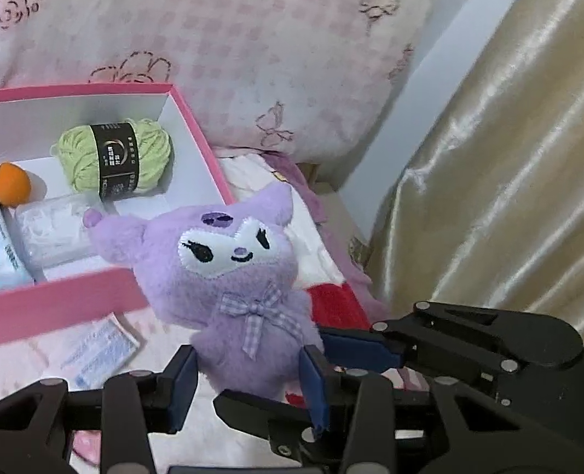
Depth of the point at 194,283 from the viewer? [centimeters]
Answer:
15.3 cm
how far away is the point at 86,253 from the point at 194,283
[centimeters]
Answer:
26.4 cm
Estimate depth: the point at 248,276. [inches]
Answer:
6.4 in
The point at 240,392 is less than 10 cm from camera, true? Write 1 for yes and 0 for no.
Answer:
0
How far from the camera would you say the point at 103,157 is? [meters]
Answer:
0.364 m
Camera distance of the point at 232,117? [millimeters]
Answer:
500 mm
